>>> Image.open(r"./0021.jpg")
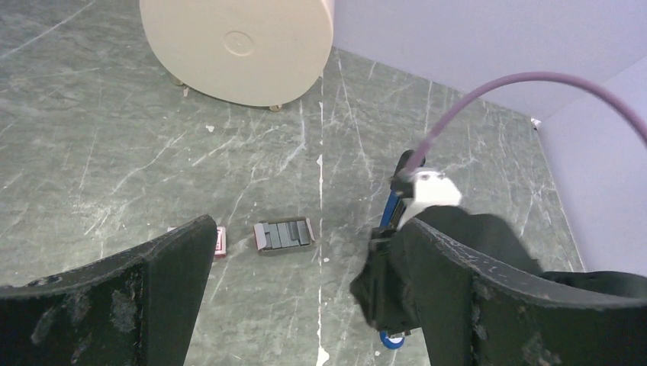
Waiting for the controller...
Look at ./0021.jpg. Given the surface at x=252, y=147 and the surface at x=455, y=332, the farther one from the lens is the surface at x=252, y=147.
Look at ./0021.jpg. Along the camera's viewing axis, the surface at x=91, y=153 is 0.41 metres out.
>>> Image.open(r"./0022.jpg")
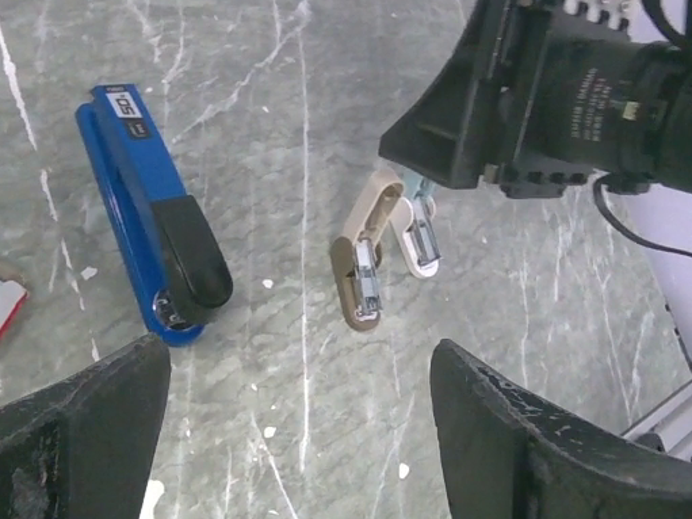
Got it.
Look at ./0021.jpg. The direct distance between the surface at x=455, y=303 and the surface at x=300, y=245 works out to 0.38 metres.
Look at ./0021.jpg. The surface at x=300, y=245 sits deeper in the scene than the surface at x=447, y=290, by 0.36 metres.
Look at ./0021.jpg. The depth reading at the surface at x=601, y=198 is 0.74 metres.
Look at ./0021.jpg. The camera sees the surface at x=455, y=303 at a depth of 0.09 metres.
